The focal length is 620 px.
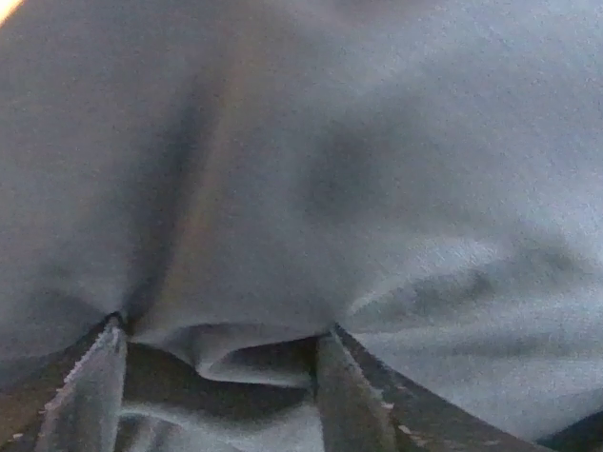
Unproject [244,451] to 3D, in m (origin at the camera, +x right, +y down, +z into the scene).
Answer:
(-0.015, 0.058, 0.155)

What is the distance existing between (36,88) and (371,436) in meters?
0.08

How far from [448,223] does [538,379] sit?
0.06 meters

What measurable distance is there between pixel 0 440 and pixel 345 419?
0.06 metres

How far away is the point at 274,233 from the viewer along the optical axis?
0.409 feet

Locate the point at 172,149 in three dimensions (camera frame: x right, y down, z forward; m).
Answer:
(-0.025, -0.015, 0.118)

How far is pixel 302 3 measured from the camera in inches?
4.06

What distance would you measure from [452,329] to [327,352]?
0.04m

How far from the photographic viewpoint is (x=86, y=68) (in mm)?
106

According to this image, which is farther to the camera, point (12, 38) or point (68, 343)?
point (68, 343)

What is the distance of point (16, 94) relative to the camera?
106mm

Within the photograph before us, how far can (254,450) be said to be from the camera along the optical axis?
15.4 centimetres

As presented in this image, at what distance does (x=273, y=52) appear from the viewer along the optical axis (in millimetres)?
107

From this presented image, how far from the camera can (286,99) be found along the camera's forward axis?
11.2cm

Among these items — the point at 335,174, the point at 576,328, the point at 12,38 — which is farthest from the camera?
the point at 576,328

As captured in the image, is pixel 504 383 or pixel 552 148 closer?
pixel 552 148

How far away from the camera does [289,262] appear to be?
0.13 meters

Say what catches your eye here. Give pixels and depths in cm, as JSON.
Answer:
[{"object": "trousers", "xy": [462, 113], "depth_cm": 11.7}]
